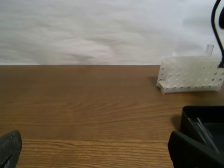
Distance from the claw tips to the rack at (190, 74) is estimated at 43.1 centimeters.
